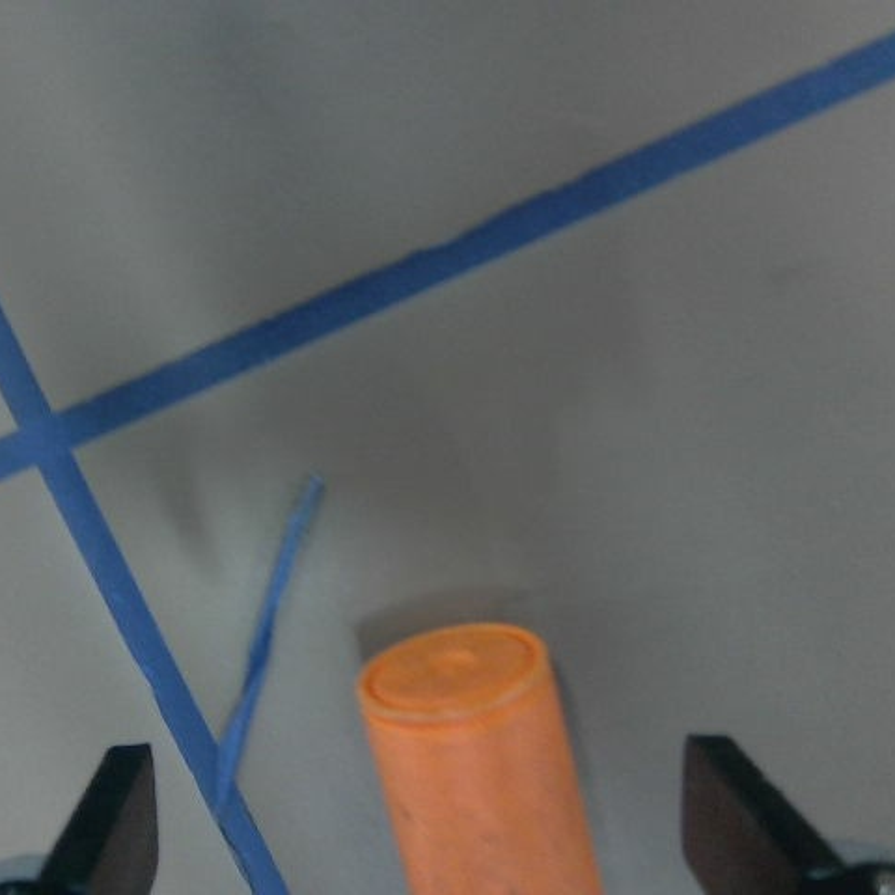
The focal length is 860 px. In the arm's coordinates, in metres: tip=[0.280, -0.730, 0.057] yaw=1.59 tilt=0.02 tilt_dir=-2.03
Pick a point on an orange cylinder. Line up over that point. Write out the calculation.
Orange cylinder: pixel (480, 763)
Going straight down, the gripper lands at: (404, 696)
Gap right in the picture ≈ 0.016 m
Gap up in the picture ≈ -0.012 m
Picture right, in the arm's axes = (cos(yaw), sin(yaw)) = (cos(1.59), sin(1.59)) = (-0.019, 1.000)
Picture up, in the arm's axes = (-sin(yaw), cos(yaw)) = (-1.000, -0.019)
Move = gap right × picture right + gap up × picture up = 0.016 × (-0.019, 1.000) + (-0.012) × (-1.000, -0.019) = (0.012, 0.016) m
Target = tip + move = (0.280, -0.730) + (0.012, 0.016) = (0.292, -0.714) m
Length of the move = √(0.012² + 0.016²) = 0.02000 m
Lined up before the move (within 0.02 m)? 0.02000 ≥ 0.02, so no
